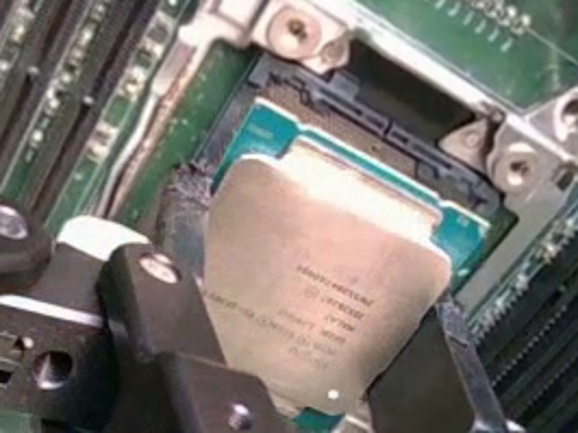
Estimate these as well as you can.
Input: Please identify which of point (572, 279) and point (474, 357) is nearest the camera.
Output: Point (474, 357).
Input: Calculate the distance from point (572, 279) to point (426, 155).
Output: 40 mm.
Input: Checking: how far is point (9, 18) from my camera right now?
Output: 142 mm.
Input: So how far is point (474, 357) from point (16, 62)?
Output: 90 mm.
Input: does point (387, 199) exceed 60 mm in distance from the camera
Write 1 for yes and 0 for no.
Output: 1
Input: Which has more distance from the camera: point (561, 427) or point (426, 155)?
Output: Point (561, 427).
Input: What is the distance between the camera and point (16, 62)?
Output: 146 mm.
